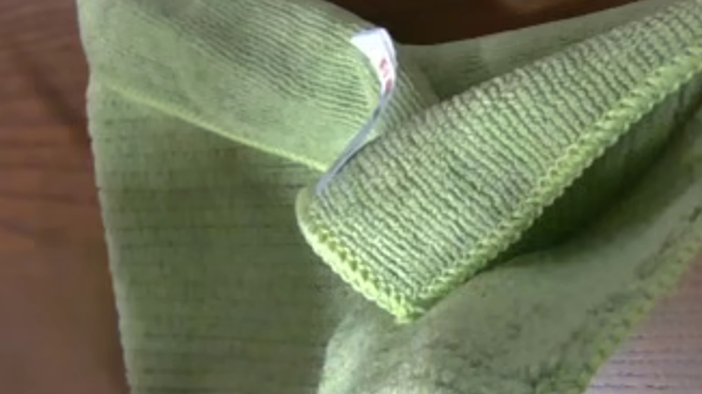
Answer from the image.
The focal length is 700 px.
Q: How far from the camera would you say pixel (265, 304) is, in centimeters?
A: The camera is 26.2 centimeters from pixel (265, 304).
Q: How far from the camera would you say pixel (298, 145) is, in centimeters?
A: The camera is 24.8 centimeters from pixel (298, 145).
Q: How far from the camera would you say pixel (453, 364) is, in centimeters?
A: The camera is 10.5 centimeters from pixel (453, 364).
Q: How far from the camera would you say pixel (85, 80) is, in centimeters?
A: The camera is 32.6 centimeters from pixel (85, 80).
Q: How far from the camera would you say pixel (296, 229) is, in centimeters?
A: The camera is 25.4 centimeters from pixel (296, 229).
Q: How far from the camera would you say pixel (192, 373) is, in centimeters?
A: The camera is 28.1 centimeters from pixel (192, 373).
